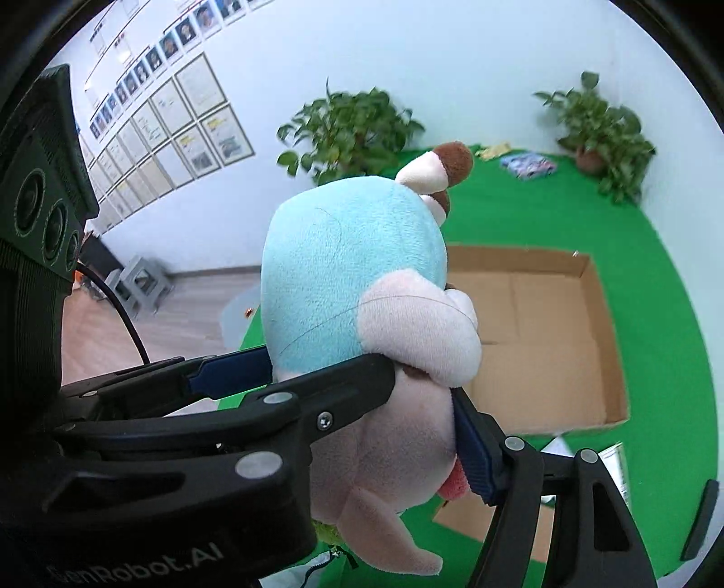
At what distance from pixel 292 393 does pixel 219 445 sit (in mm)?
26

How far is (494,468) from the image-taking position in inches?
2.51

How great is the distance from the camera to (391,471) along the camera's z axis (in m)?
0.089

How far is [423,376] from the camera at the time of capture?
97 mm

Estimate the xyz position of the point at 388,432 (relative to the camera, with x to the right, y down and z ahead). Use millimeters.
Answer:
(8, 46, 90)

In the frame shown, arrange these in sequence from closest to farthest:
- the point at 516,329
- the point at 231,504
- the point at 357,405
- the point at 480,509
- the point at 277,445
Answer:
the point at 231,504
the point at 277,445
the point at 357,405
the point at 480,509
the point at 516,329

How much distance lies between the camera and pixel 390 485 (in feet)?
0.292

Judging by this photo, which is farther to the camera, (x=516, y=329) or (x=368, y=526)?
(x=516, y=329)

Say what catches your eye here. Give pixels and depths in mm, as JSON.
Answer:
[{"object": "plush toy", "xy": [343, 270], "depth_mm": 102}]

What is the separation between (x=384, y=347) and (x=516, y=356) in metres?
0.403

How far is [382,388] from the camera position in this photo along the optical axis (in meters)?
0.090

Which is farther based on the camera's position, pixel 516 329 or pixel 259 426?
pixel 516 329

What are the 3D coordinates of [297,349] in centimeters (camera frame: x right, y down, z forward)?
(-2.6, 1.8, 10.3)

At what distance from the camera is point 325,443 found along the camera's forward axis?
0.088 metres

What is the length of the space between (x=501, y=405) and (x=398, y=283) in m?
0.376

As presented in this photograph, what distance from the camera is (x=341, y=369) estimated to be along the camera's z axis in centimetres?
8.4

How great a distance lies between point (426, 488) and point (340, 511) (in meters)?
0.036

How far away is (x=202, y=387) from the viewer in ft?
0.345
